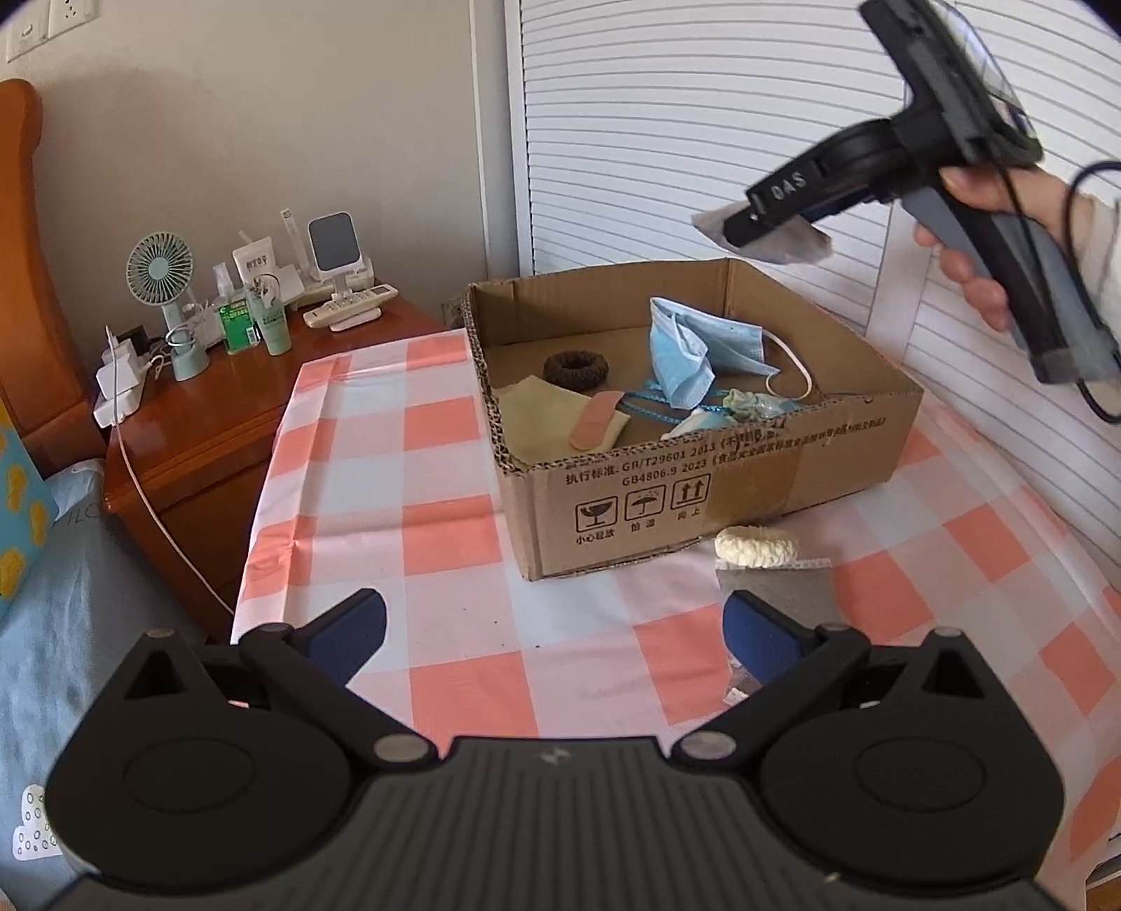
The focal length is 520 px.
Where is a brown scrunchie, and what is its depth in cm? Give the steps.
Location: (578, 371)
Edge pixels: (542, 371), (607, 371)
Apparent span = 607 - 542 = 65 px
Actual span ≈ 4.6 cm
Distance = focal length * actual span / apparent span = 520 * 4.6 / 65 = 36.8 cm
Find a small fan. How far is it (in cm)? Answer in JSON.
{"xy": [161, 263], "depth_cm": 49.7}
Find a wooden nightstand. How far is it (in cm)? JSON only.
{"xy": [200, 438], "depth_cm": 47.0}
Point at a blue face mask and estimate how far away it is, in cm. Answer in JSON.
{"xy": [691, 343], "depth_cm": 32.3}
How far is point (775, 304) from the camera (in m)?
0.387
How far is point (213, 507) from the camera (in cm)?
49.9
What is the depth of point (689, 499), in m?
0.246
